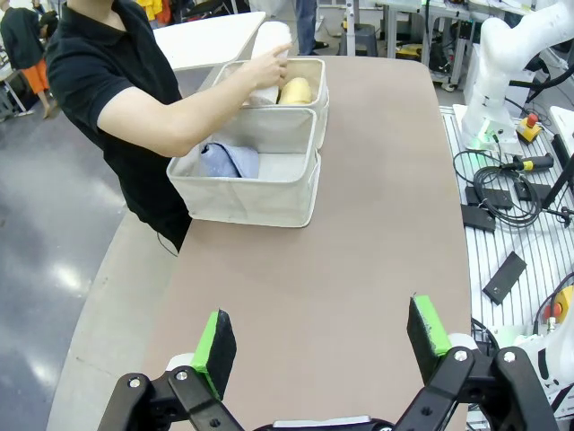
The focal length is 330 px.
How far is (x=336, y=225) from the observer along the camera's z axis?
1.086 feet

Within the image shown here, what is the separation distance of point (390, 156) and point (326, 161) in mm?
78

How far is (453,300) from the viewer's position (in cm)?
26.5

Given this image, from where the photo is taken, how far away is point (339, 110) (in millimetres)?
429

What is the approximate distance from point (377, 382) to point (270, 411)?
0.092 meters

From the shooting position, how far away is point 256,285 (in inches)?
12.09

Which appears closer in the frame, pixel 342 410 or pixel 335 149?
pixel 342 410

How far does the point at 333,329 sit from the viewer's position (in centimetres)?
27.3

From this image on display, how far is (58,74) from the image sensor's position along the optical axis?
0.228 metres

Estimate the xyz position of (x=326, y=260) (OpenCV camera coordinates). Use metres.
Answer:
(0.045, 0.037, 0.312)

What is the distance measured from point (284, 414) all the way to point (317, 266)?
14.1 centimetres

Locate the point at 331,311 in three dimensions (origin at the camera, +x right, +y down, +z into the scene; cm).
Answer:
(4.6, 7.9, 28.2)

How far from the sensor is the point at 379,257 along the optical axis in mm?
304

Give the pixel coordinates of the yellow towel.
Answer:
[297,90]

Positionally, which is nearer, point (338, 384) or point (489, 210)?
point (338, 384)

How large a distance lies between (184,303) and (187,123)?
170mm

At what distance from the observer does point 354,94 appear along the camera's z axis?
0.445 metres
